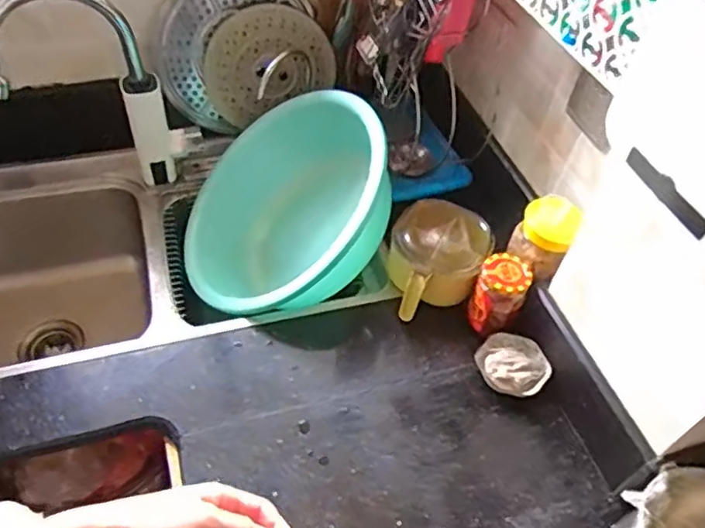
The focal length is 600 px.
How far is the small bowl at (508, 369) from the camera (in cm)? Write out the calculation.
Edge pixels: (476, 365), (551, 365)
Actual span ≈ 10.2 cm
Apparent span = 551 - 476 = 75 px
Distance from the camera = focal length · actual span / apparent span = 600 · 10.2 / 75 = 81.6 cm
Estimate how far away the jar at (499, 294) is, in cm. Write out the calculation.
Edge pixels: (516, 255), (480, 335)
Actual span ≈ 12.2 cm
Apparent span = √((516 - 480)² + (335 - 255)²) = 88 px
Distance from the camera = focal length · actual span / apparent span = 600 · 12.2 / 88 = 83.2 cm
